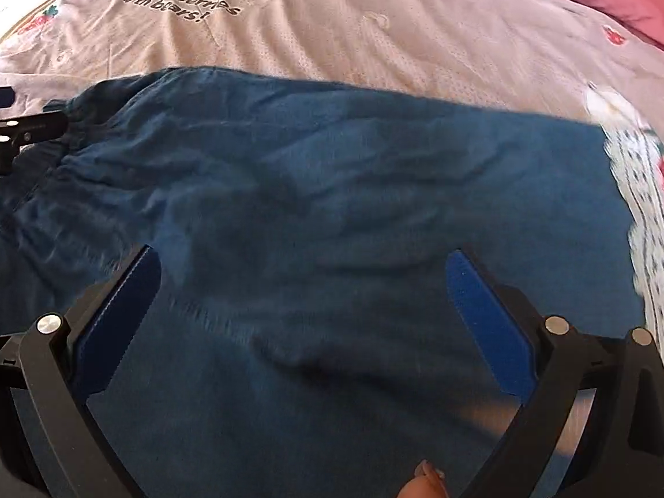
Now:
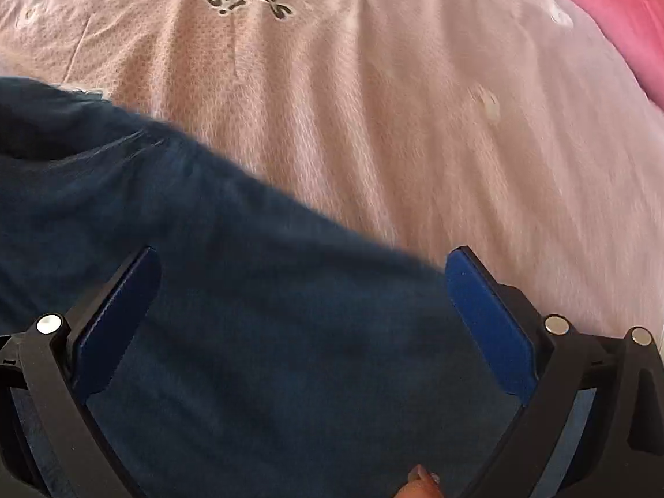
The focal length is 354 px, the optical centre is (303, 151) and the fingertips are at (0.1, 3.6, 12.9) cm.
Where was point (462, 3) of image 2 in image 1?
out of view
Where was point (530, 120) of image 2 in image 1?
[413, 20]
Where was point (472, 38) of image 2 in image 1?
out of view
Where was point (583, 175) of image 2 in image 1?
[463, 37]
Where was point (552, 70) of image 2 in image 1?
out of view
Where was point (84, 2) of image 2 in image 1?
[101, 40]
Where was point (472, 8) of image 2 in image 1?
out of view
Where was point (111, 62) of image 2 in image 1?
[137, 60]
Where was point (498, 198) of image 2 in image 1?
[395, 59]
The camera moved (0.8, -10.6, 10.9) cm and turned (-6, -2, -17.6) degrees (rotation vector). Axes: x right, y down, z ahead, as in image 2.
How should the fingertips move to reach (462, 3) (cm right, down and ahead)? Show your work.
In image 1: out of view, so can't triangulate
Estimated depth ≈ 27.3 cm
Right of the camera ≈ 14.2 cm
Down from the camera ≈ -13.2 cm
Offset = (right, down, depth) - fingertips = (14.2, -13.2, 27.3) - (0.1, 3.6, 12.9) = (14.1, -16.8, 14.4) cm
Is that point where the fingertips would close? no
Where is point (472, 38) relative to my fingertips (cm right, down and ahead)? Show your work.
In image 1: out of view, so can't triangulate
Estimated depth ≈ 24.6 cm
Right of the camera ≈ 13.3 cm
Down from the camera ≈ -8.9 cm
Offset = (right, down, depth) - fingertips = (13.3, -8.9, 24.6) - (0.1, 3.6, 12.9) = (13.2, -12.5, 11.7) cm
Is that point where the fingertips would close? no
